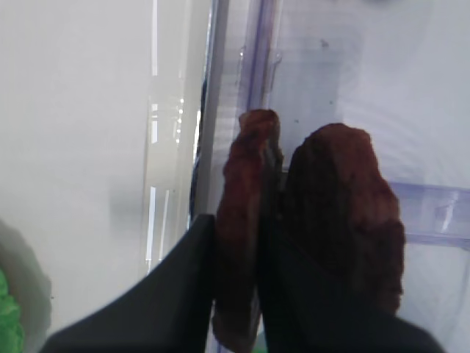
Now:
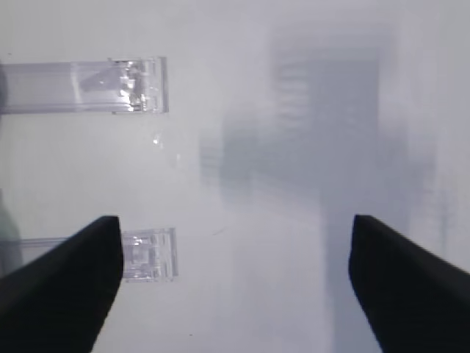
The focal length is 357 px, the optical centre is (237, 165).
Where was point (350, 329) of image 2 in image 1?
out of view
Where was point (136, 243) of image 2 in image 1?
out of view
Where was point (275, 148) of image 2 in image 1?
out of view
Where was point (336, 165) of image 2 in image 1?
out of view
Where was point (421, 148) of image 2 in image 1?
out of view
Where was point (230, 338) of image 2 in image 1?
out of view
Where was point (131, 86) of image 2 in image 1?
out of view
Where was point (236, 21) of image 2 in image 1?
out of view
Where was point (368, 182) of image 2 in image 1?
out of view
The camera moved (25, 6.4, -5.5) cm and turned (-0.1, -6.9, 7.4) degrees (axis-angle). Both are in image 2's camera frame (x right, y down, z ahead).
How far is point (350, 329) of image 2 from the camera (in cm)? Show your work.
In image 1: out of view, so can't triangulate
Estimated depth ≈ 28.5 cm
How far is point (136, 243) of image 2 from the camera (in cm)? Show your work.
In image 1: out of view, so can't triangulate
Estimated depth ≈ 26.8 cm
